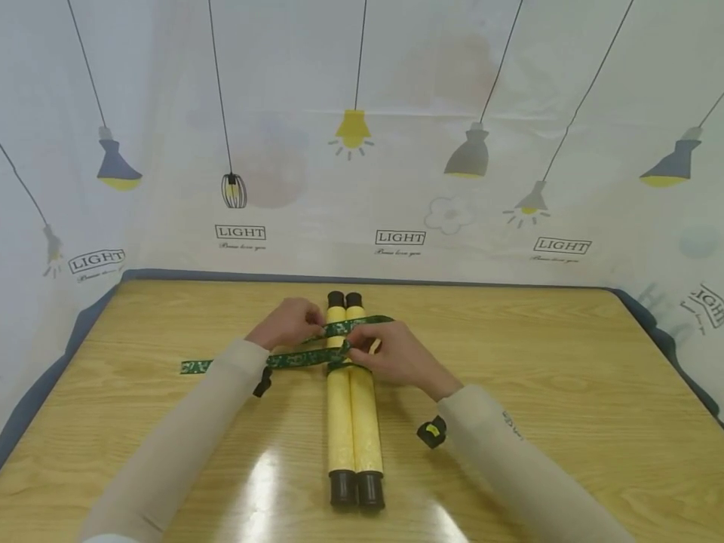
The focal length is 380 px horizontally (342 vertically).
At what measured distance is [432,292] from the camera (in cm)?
77.2

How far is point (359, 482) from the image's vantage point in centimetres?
46.4

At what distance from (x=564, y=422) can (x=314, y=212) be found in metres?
0.52

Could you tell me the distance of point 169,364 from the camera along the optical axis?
0.60 meters

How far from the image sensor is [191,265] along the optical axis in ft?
2.34

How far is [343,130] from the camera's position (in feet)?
1.87

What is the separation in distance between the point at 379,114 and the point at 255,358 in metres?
0.42

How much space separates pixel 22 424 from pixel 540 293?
90.5 centimetres

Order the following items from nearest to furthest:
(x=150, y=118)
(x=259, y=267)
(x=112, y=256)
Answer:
(x=150, y=118), (x=112, y=256), (x=259, y=267)

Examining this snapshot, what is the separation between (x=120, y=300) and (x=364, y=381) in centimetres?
49.6

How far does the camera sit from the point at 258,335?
0.50 meters

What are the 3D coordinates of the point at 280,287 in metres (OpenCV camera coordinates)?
(-0.166, 0.036, 0.753)

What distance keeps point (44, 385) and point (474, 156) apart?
77.6cm

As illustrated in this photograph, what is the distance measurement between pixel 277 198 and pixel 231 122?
152mm

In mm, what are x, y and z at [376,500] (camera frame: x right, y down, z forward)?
(16, 302, 453)

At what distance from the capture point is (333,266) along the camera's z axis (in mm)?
751

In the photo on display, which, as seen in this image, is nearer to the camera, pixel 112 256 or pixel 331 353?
pixel 331 353

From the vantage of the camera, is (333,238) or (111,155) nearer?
(111,155)

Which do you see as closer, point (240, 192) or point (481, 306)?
point (240, 192)

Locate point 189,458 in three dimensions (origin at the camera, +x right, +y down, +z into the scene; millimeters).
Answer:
(-176, 213, 369)

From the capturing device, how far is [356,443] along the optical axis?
49.3 cm

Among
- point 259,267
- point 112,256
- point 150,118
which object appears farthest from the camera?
point 259,267

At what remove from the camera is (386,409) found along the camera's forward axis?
569mm
